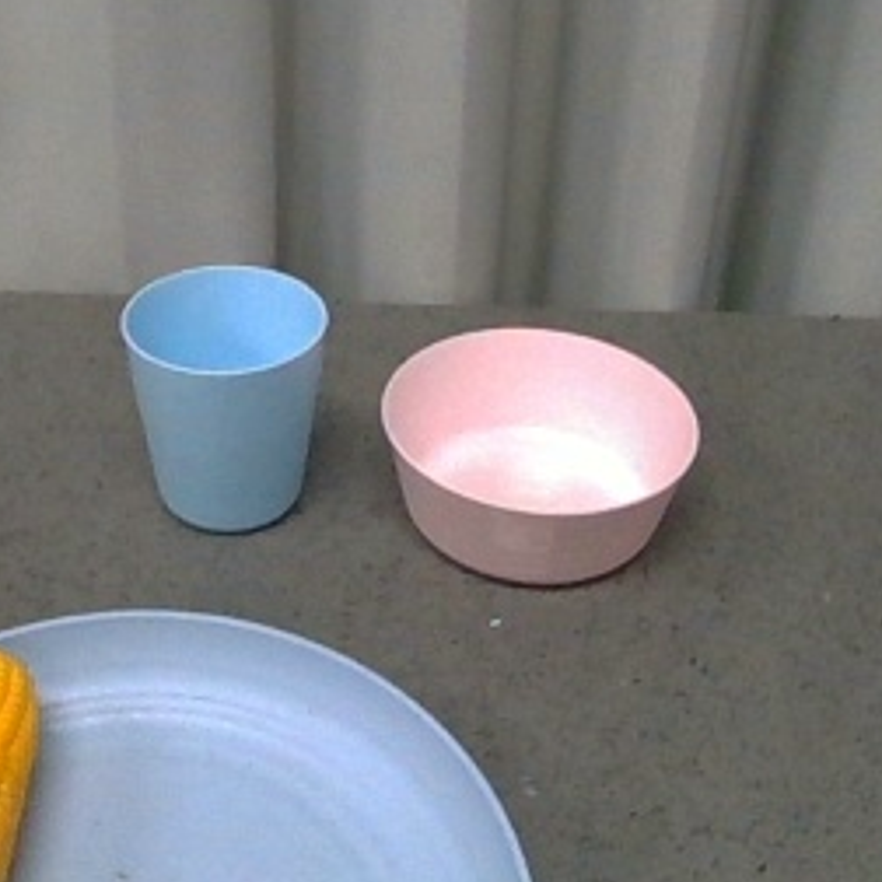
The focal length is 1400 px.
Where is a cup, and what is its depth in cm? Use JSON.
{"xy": [222, 337], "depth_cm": 56.2}
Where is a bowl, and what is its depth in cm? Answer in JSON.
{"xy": [540, 442], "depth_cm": 57.9}
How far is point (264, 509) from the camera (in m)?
0.54
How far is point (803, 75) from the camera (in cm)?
65.6
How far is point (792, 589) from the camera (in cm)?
51.0
